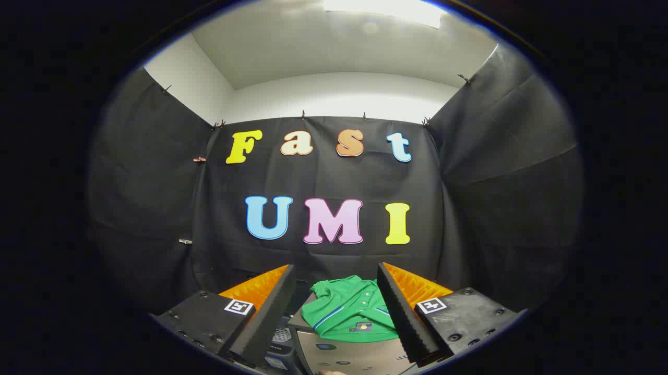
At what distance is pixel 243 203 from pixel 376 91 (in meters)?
2.280

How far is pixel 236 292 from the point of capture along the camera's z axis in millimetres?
79

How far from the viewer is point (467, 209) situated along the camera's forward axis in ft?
2.532

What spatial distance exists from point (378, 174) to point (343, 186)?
0.820 ft

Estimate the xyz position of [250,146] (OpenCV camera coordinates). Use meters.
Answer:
(-0.678, -0.425, 1.146)

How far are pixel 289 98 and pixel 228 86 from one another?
138.8cm

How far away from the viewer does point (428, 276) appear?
84.7 cm

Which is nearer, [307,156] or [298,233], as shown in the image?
[298,233]

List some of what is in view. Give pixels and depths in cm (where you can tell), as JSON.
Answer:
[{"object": "folded green shirt", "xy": [350, 307], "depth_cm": 31.9}, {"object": "washing machine", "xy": [355, 356]}]

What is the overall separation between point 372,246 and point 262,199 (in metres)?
0.758

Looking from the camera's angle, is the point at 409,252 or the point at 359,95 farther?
the point at 359,95

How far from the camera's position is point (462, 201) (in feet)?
2.704

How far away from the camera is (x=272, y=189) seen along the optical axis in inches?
41.05

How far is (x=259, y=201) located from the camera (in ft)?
3.325

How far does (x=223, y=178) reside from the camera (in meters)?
1.049

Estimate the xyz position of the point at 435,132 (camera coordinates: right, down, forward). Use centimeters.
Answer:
(76.3, -56.3, 111.1)

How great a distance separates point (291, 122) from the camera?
1.227m

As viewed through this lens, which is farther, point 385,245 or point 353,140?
point 353,140
